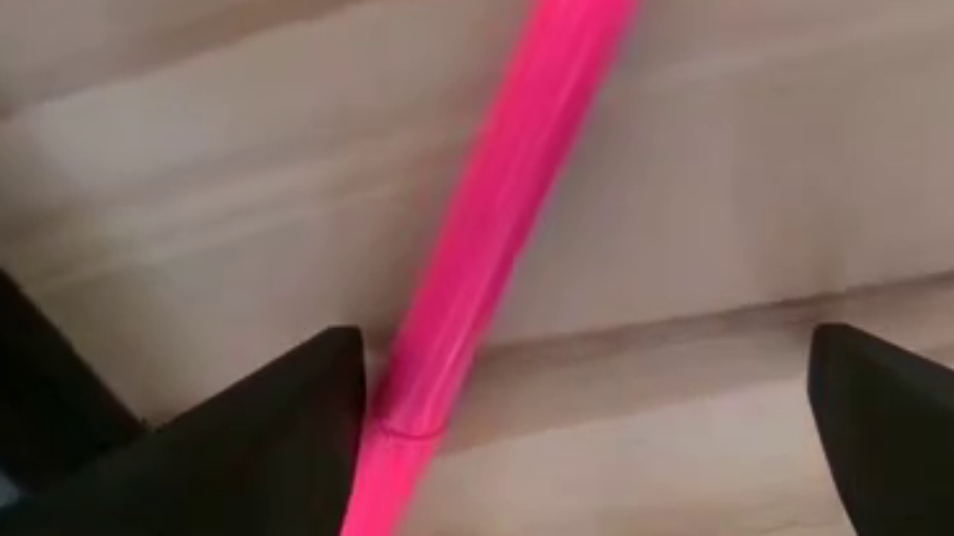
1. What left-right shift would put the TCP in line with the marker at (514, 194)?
1.1 cm to the left
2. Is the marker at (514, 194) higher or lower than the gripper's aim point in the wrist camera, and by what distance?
2.7 cm up
